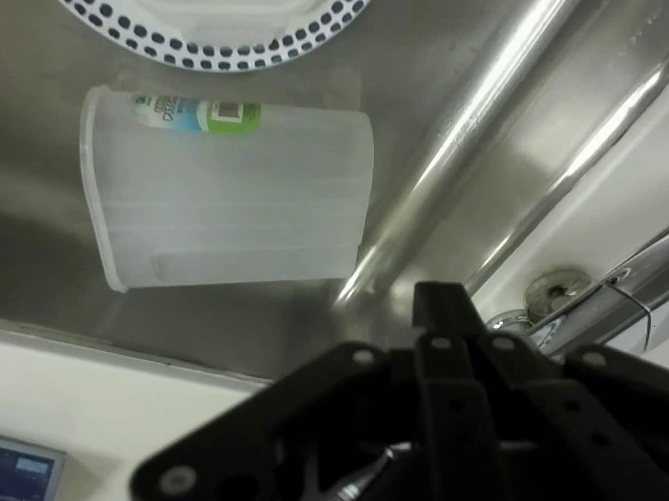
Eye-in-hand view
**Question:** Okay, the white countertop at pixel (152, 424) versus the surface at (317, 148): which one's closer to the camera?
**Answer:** the surface at (317, 148)

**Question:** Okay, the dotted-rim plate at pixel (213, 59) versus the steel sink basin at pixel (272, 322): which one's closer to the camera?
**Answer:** the dotted-rim plate

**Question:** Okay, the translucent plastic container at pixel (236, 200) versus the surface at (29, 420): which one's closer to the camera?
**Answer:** the translucent plastic container at pixel (236, 200)

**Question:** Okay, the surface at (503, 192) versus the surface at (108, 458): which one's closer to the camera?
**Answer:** the surface at (503, 192)

